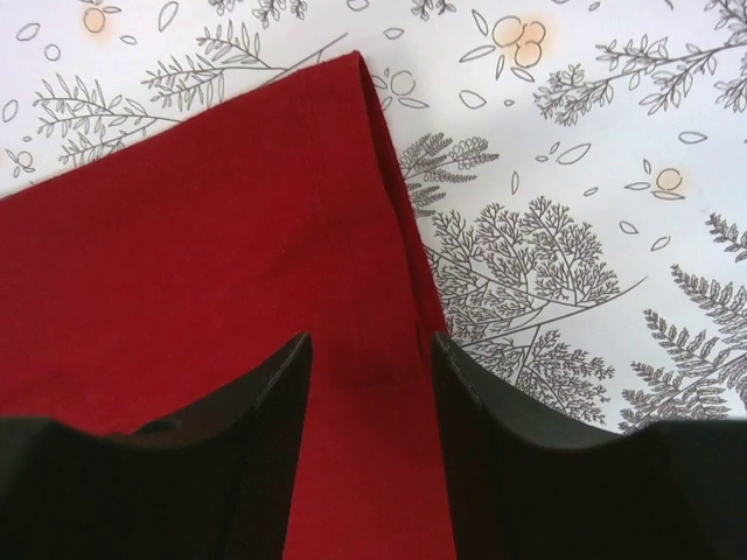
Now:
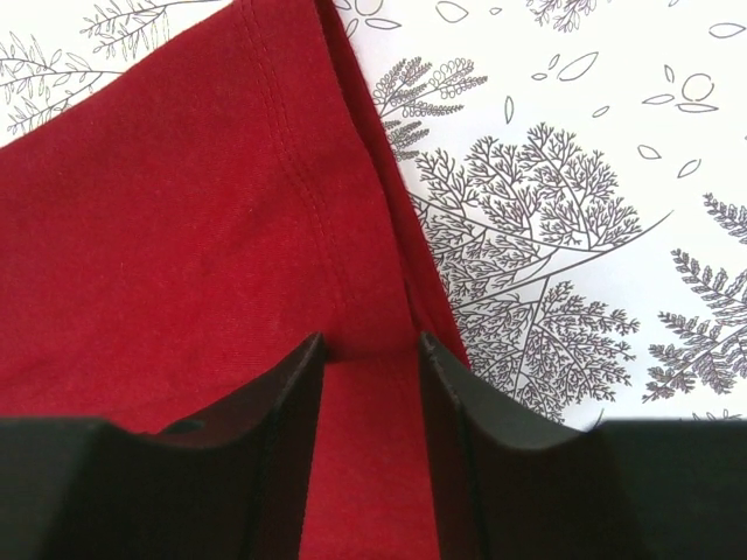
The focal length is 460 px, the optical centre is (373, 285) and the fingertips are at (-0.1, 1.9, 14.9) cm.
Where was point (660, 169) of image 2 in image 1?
[636, 242]
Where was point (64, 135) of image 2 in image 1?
[115, 172]
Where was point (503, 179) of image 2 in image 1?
[506, 240]
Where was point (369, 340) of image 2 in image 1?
[379, 372]
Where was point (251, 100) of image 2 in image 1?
[292, 156]
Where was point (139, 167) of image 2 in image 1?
[183, 205]
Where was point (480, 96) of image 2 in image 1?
[491, 169]
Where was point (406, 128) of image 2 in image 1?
[426, 191]
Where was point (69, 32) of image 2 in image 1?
[131, 81]
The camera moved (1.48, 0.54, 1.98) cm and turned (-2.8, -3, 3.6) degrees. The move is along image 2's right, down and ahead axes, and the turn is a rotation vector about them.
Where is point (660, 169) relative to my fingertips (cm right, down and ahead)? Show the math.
Match in image 1: (636, 242)
Lens distortion: small
Corrected for the turn = (636, 242) rotated by (2.8, 3, -3.6) degrees = (667, 200)
Disparity in y = 200 − 169 = 31 px
Pixels from centre = 200 − 285 = -85 px
Depth = (focal length × move down − pixels from centre × move ahead) / disparity = (460 × 0.54 − (-85) × 1.98) / 31 = (248.4 − (-168.3)) / 31 = 416.7 / 31 = 13.4 cm
Right of the camera = (x − centre x) × depth / focal length = (660 − 373) × 13.4 / 460 = 8.4 cm
Down from the camera = (y − centre y) × depth / focal length = (169 − 285) × 13.4 / 460 = -3.4 cm
Offset = (right, down, depth) − fingertips = (8.4, -3.4, 13.4) − (-0.1, 1.9, 14.9) = (8.5, -5.3, -1.5) cm
Between the fingers? no
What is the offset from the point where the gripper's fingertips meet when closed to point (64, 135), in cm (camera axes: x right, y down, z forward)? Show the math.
Match in image 1: (115, 172)
Lens distortion: small
Corrected for the turn = (115, 172) rotated by (2.8, 3, -3.6) degrees = (136, 167)
Disparity in x = 136 − 64 = 72 px
Pixels from centre = 136 − 373 = -237 px
Depth = (focal length × move right − pixels from centre × move ahead) / disparity = (460 × 1.48 − (-237) × 1.98) / 72 = (680.8 − (-469.26)) / 72 = 1150.06 / 72 = 16.0 cm
Right of the camera ≈ -10.9 cm
Down from the camera ≈ -5.3 cm
Offset = (right, down, depth) − fingertips = (-10.9, -5.3, 16.0) − (-0.1, 1.9, 14.9) = (-10.8, -7.2, 1.1) cm
Between the fingers? no
